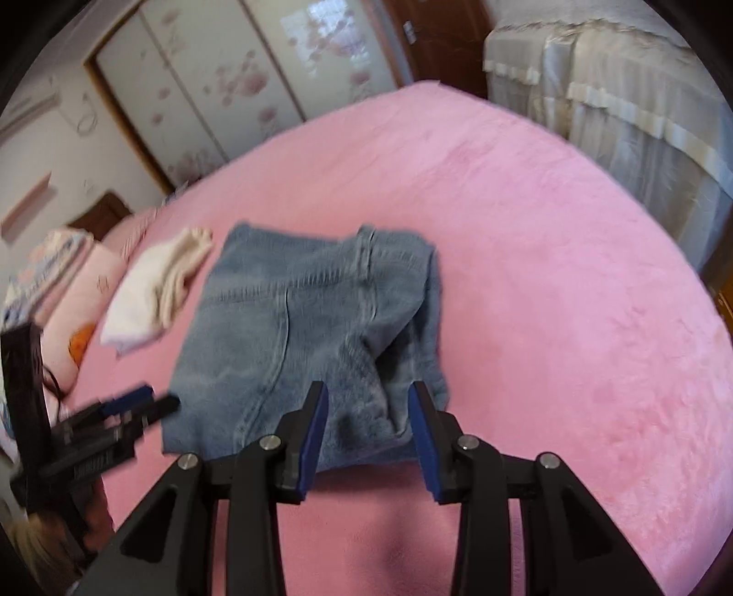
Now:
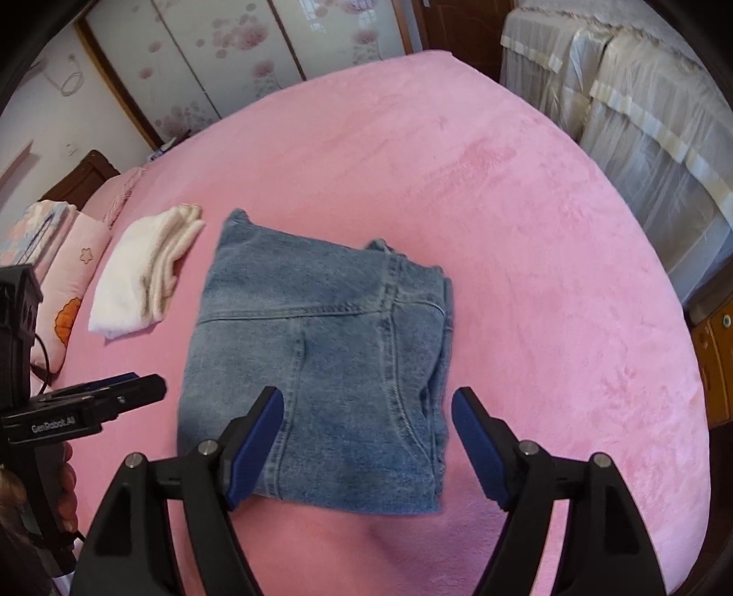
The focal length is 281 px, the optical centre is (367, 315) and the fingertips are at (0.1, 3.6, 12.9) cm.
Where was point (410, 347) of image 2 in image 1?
[389, 301]
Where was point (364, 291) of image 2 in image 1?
[342, 258]
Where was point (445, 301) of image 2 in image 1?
[429, 263]
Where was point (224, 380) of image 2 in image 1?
[211, 354]
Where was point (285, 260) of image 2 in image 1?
[276, 250]
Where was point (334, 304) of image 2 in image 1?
[316, 274]
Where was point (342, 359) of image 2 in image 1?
[325, 324]
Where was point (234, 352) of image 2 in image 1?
[223, 329]
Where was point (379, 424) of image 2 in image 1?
[357, 376]
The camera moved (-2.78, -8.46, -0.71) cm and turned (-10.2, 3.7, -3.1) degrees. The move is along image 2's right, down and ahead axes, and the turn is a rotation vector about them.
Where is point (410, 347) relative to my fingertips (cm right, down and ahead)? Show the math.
In image 1: (389, 301)
Lens distortion: small
Corrected for the turn = (389, 301) rotated by (10.2, -3.7, 3.1) degrees = (373, 251)
Parallax in y = 251 - 347 = -96 px
Pixels from centre = 251 - 315 = -64 px
Depth = (focal length * move down - pixels from centre * move ahead) / parallax = (281 * (-8.46) - (-64) * (-0.71)) / (-96) = (-2377.26 - 45.44) / (-96) = -2422.7 / (-96) = 25.2 cm
Right of the camera: about 4.0 cm
Down from the camera: about 3.0 cm
Offset = (right, down, depth) - fingertips = (4.0, 3.0, 25.2) - (0.1, 3.6, 12.9) = (3.9, -0.6, 12.3) cm
Between the fingers? no
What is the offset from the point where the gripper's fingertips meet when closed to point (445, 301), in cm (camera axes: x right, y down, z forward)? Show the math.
In image 1: (429, 263)
Lens distortion: small
Corrected for the turn = (429, 263) rotated by (10.2, -3.7, 3.1) degrees = (417, 213)
Parallax in y = 213 - 301 = -88 px
Pixels from centre = 213 - 315 = -102 px
Depth = (focal length * move down - pixels from centre * move ahead) / parallax = (281 * (-8.46) - (-102) * (-0.71)) / (-88) = (-2377.26 - 72.42) / (-88) = -2449.68 / (-88) = 27.8 cm
Right of the camera: about 7.9 cm
Down from the camera: about -1.4 cm
Offset = (right, down, depth) - fingertips = (7.9, -1.4, 27.8) - (0.1, 3.6, 12.9) = (7.8, -5.0, 14.9) cm
Between the fingers? no
